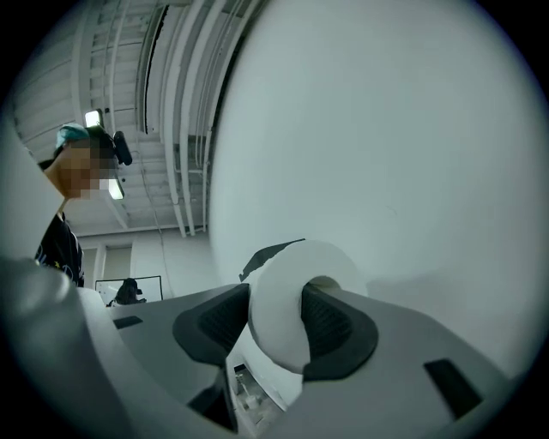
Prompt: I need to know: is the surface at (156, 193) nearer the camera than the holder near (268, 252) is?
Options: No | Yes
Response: No

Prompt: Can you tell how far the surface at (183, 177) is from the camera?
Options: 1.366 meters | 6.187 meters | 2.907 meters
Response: 1.366 meters

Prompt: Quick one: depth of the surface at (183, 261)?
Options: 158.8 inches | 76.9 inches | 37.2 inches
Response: 76.9 inches

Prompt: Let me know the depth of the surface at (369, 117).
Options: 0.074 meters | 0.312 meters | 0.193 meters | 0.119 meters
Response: 0.119 meters

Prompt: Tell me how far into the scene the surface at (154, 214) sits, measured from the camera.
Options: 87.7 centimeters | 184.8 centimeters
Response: 184.8 centimeters

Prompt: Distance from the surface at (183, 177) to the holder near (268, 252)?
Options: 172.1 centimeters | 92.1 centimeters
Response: 172.1 centimeters

